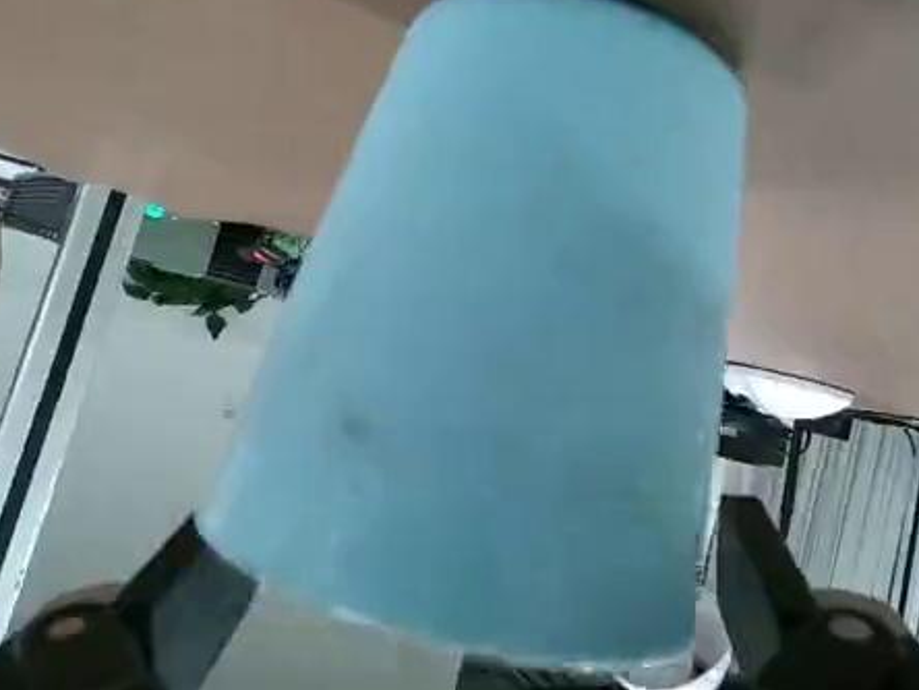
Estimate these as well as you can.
How far is the blue cup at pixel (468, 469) from the end effector fingertips?
(A) 13.1 centimeters (B) 22.8 centimeters (C) 39.8 centimeters (D) 7.5 centimeters
(D)
